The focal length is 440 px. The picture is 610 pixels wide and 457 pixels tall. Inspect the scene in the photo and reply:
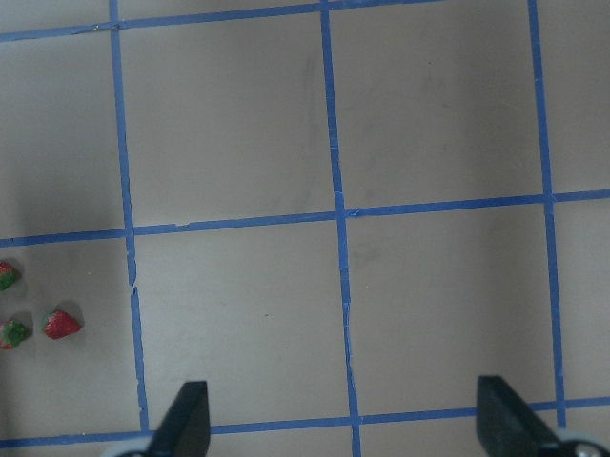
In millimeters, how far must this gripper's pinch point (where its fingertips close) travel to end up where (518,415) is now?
62

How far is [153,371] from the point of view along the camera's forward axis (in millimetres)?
511

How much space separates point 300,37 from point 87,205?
309mm

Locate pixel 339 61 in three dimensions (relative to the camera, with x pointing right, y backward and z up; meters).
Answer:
(0.038, -0.498, 0.191)

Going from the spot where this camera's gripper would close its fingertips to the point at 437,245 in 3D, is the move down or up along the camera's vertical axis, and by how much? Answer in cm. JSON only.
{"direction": "up", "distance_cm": 4.1}

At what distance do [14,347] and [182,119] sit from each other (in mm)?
329

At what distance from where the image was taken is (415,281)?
19.86 inches

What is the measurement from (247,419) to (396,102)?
1.317ft

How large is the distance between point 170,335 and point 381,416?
0.26 m

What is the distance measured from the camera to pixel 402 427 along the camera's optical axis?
20.06 inches

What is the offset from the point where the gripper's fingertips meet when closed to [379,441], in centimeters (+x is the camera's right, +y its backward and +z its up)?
(7.3, -35.0, -18.7)

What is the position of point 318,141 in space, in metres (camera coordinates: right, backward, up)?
(0.014, -0.502, 0.101)

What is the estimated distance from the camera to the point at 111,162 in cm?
50.5

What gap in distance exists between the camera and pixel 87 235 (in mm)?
508

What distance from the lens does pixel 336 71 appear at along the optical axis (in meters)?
0.50

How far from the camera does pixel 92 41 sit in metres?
0.50

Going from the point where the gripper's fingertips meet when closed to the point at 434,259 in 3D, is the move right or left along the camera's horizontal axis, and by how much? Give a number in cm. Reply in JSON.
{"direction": "right", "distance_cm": 13.3}

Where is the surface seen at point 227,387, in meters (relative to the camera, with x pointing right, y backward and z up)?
(-0.091, -0.511, -0.181)

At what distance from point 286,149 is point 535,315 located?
341 mm

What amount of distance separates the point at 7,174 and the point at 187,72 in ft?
0.79

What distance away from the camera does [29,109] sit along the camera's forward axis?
0.51 metres

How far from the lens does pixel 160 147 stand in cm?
50.4
